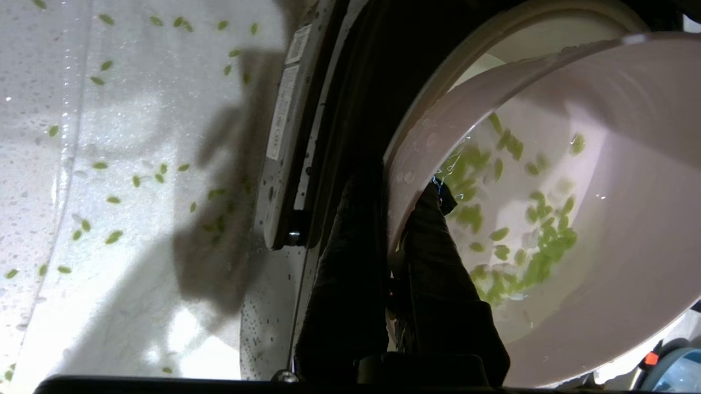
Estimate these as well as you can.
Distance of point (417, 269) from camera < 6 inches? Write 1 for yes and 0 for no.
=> 1
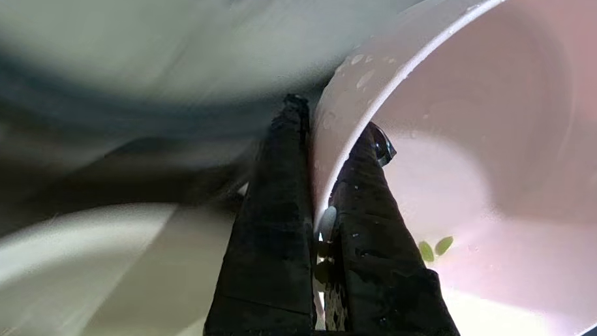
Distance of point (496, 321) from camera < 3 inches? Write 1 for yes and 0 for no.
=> 0
